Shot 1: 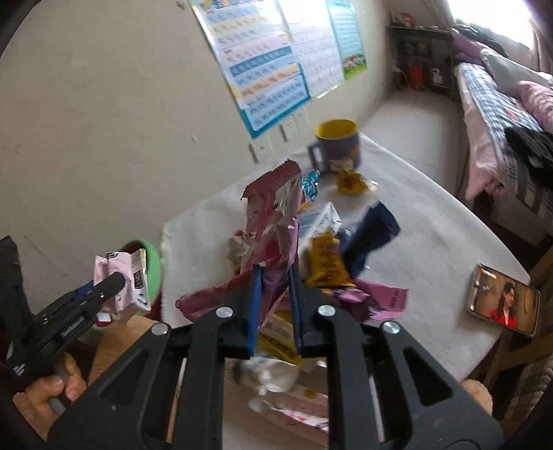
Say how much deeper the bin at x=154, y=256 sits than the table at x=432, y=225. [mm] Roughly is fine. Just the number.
108
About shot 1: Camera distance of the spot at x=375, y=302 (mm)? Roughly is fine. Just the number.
186
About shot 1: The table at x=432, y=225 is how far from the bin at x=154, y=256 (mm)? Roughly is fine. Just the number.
496
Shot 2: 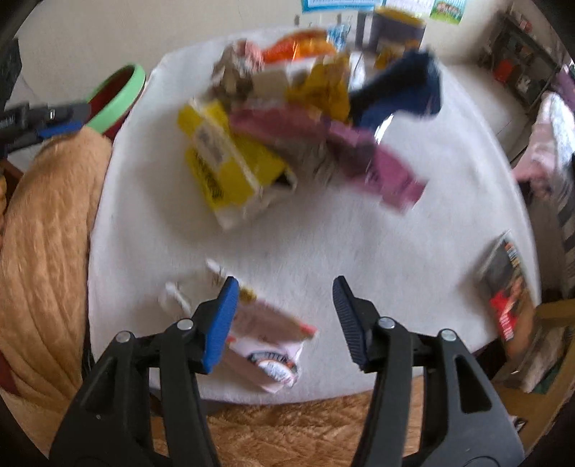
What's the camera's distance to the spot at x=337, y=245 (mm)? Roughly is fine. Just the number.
159
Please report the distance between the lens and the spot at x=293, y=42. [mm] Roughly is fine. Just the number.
196
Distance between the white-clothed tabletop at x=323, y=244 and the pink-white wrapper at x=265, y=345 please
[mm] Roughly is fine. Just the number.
82
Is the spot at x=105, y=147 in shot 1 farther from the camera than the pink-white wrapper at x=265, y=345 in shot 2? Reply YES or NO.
YES
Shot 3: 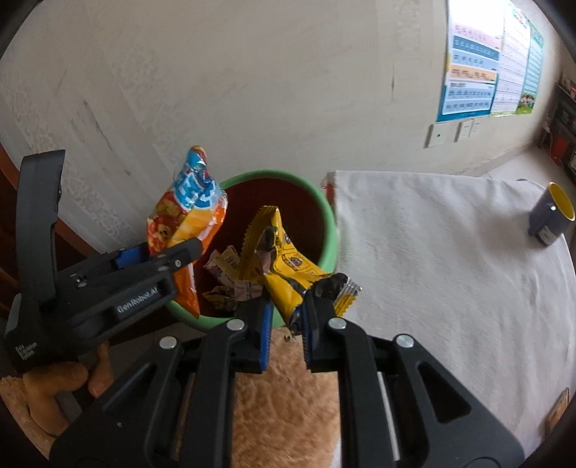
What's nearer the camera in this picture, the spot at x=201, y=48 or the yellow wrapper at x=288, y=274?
yellow wrapper at x=288, y=274
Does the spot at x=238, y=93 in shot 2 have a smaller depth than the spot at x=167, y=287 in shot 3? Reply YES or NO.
NO
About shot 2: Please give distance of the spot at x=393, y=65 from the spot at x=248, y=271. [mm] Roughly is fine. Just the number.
179
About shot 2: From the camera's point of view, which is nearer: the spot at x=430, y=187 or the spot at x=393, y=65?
spot at x=393, y=65
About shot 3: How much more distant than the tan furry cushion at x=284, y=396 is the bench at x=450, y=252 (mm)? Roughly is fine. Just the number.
122
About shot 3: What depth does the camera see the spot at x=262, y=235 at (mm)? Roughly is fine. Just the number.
114
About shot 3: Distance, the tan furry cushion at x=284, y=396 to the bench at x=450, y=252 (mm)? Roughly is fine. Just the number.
259
